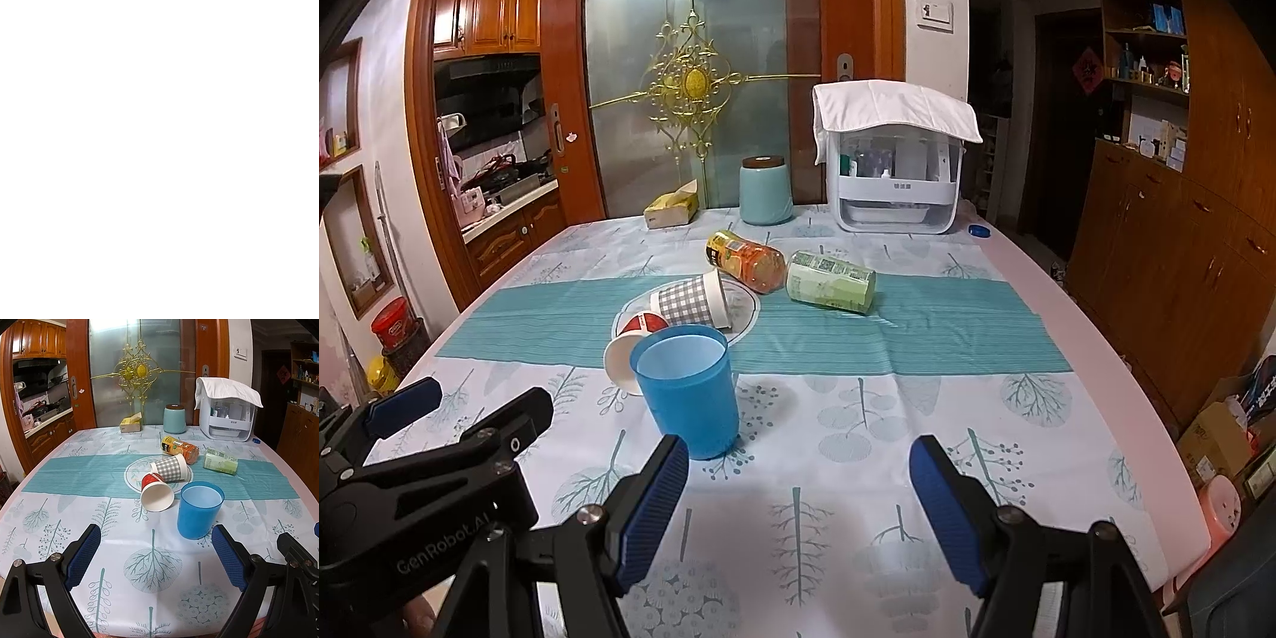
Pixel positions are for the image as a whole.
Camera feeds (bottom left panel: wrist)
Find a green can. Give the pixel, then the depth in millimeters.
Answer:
[220, 464], 428 millimeters

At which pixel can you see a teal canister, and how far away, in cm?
(174, 420), 67.9 cm

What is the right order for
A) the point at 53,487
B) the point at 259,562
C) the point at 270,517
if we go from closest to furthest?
the point at 259,562, the point at 270,517, the point at 53,487

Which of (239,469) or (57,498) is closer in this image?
(57,498)

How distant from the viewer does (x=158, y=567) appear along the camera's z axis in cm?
22.7

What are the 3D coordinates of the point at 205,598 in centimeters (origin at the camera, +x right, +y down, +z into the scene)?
(7.6, 19.1, 17.8)

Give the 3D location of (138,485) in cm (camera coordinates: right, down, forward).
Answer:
(-5.8, 1.9, 40.4)

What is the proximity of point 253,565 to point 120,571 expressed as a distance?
227 millimetres

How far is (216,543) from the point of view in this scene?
104 millimetres

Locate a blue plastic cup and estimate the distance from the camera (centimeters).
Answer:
(198, 510), 21.4 centimeters

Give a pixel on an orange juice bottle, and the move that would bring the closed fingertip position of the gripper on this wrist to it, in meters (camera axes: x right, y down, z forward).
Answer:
[180,448], offset (0.072, -0.136, 0.350)

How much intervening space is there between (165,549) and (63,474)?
42.4 centimetres

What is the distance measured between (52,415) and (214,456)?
1911 mm

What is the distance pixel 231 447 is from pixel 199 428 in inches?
10.40

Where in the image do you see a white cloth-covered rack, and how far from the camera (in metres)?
(228, 414), 0.620 metres

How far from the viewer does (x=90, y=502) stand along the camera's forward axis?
35.1 cm

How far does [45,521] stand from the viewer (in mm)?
288

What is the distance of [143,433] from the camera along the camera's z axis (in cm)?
71.9

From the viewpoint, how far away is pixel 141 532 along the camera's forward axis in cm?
28.7

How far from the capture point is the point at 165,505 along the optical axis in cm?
33.2

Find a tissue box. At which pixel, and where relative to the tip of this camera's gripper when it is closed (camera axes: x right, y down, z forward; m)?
[131,424], offset (-0.136, -0.312, 0.593)

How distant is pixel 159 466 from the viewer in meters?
0.380

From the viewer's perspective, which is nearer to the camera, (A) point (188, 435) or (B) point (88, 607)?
(B) point (88, 607)
